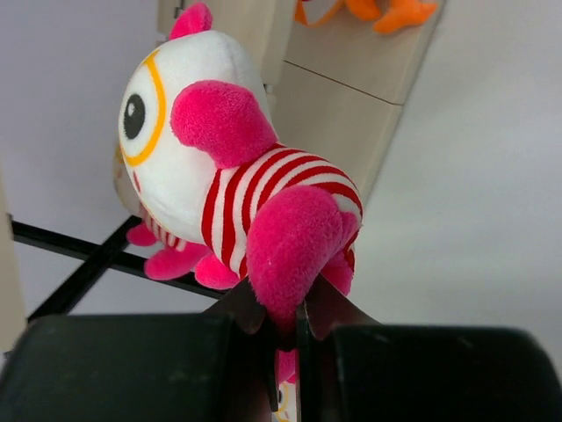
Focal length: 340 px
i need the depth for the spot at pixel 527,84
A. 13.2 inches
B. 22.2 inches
A

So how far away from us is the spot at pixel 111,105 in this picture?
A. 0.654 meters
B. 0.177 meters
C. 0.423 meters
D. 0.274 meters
A

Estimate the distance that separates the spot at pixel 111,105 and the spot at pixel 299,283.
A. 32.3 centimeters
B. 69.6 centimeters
B

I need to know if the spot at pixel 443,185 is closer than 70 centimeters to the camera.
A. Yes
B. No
A

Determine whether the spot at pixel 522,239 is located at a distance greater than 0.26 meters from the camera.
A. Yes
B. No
A

